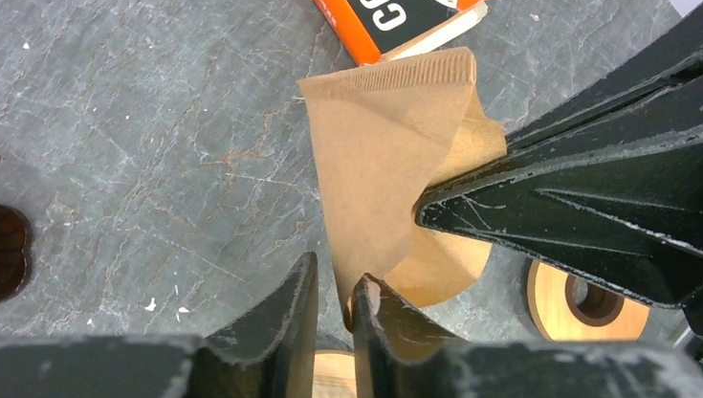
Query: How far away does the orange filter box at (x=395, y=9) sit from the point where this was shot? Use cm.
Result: 33.2
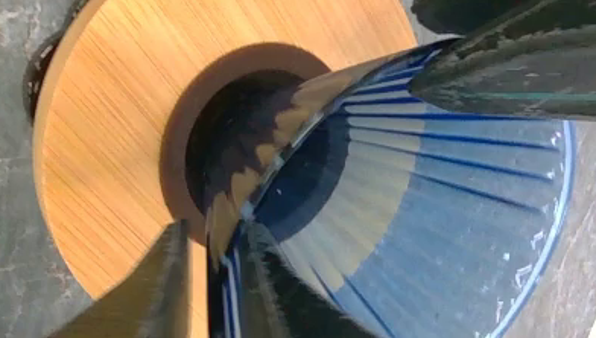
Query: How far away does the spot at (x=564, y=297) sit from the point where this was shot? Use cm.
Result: 49.0
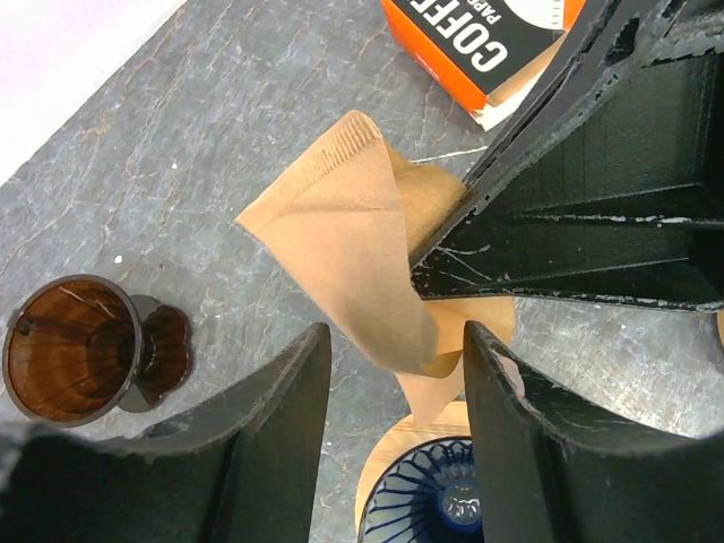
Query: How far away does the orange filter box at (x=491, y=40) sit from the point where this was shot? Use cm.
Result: 36.3
